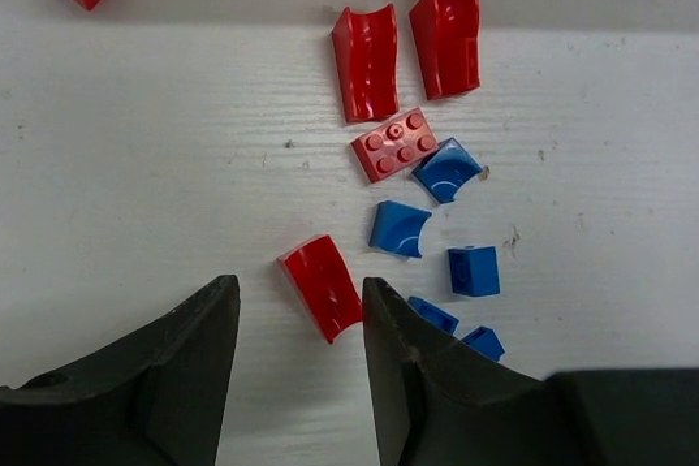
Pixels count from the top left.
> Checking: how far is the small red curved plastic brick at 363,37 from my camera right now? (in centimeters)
Roughly 16.0 centimetres.
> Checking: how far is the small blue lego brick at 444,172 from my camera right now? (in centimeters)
Roughly 17.3 centimetres.
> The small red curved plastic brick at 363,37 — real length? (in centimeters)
Roughly 3.3 centimetres.
